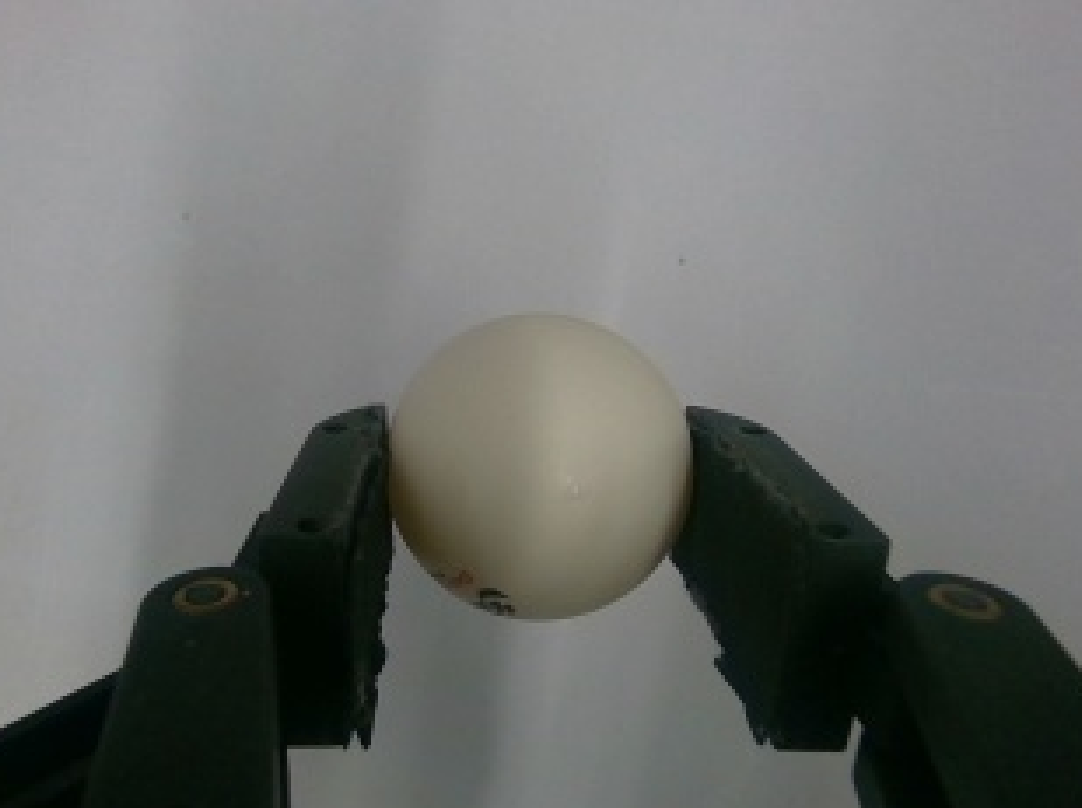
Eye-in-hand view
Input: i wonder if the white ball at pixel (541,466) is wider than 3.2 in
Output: no
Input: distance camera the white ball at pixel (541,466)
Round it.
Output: Depth: 3 in.
